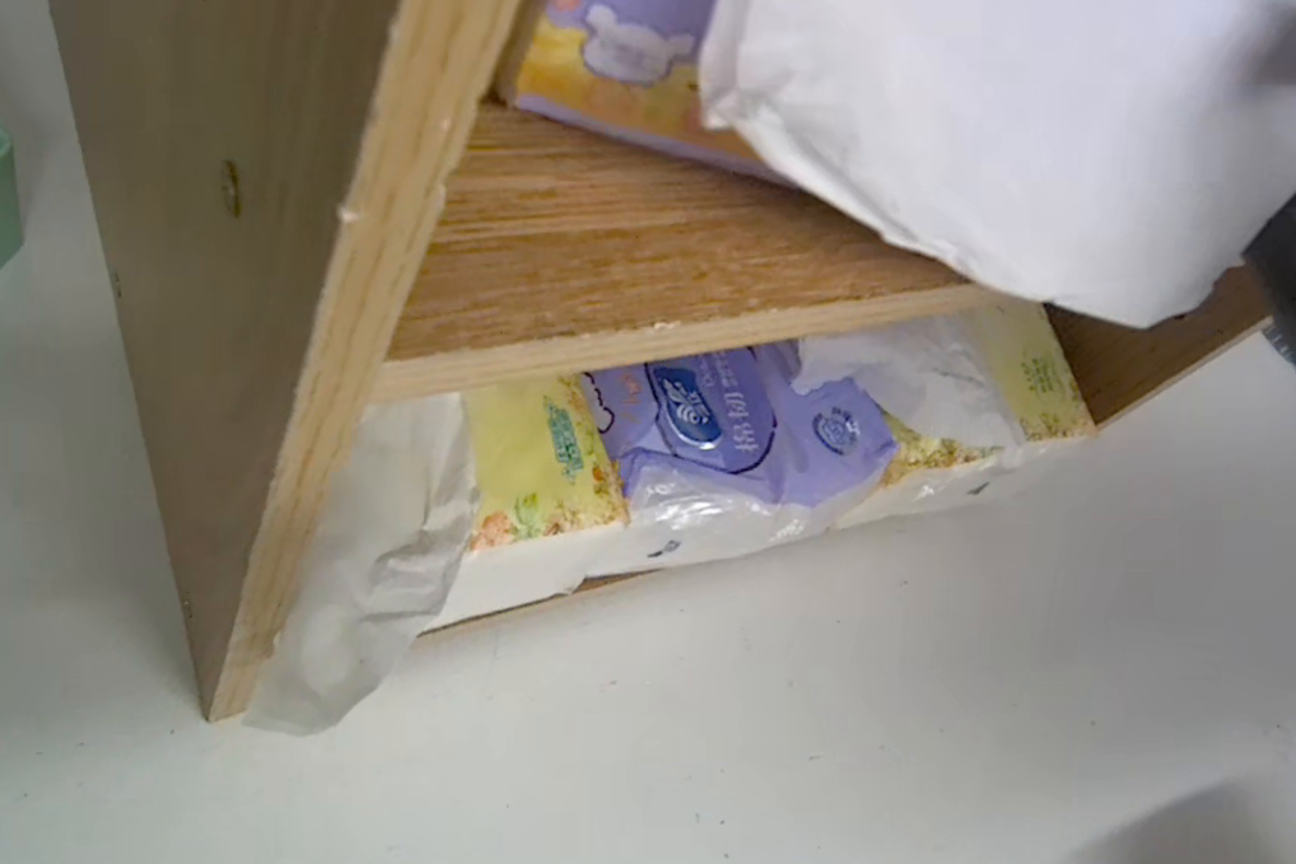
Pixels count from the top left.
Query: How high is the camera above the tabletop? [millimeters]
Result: 294 mm
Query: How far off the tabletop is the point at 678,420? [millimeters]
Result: 69 mm
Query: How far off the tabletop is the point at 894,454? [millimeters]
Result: 72 mm
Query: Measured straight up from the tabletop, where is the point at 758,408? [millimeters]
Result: 72 mm
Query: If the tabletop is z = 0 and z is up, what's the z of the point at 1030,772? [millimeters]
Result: 0 mm
